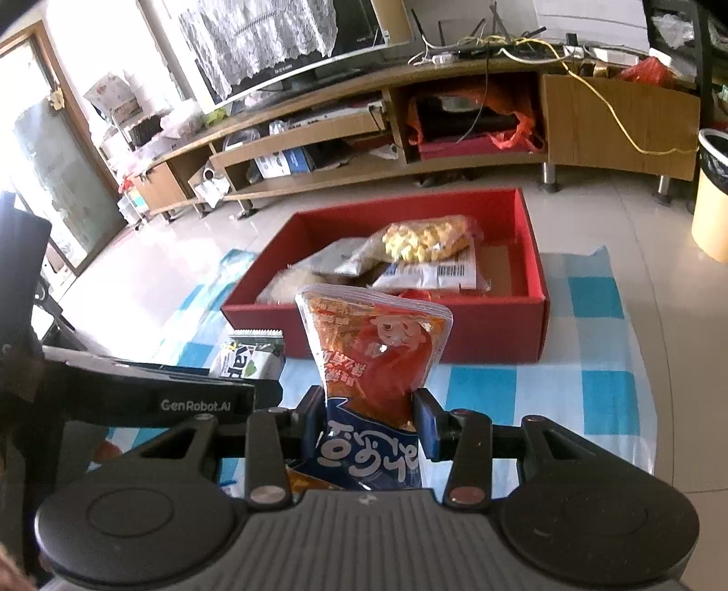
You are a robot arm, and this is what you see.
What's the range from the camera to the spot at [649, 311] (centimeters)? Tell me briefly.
Along the camera's viewing axis, the spot at [649, 311] is 50.5cm out.

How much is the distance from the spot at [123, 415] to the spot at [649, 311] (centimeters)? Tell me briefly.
Measured point to point, the spot at [123, 415] and the spot at [649, 311] are 76.8cm apart.

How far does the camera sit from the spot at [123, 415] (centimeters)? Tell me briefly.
The z-distance from the camera to the spot at [123, 415] is 9.2cm.

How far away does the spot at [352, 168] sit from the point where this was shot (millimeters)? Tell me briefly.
Relative to the camera, the spot at [352, 168] sits at a depth of 987mm.

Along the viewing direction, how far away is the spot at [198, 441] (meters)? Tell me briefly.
The camera sees the spot at [198, 441] at a depth of 0.071m.

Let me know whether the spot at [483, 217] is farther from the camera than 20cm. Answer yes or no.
yes

